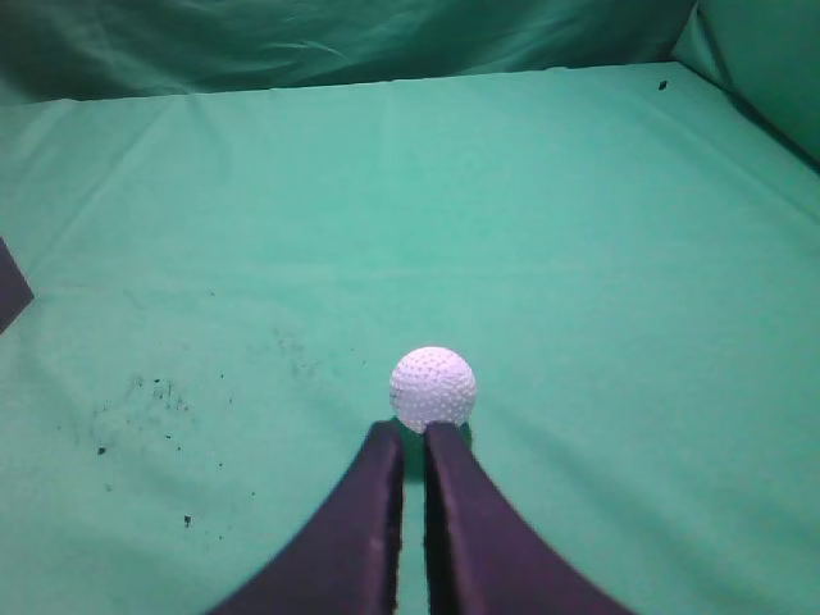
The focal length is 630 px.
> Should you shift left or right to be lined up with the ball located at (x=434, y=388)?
right
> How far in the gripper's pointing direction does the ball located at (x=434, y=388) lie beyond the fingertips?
12.9 cm
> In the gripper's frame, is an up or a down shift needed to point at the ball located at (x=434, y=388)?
down
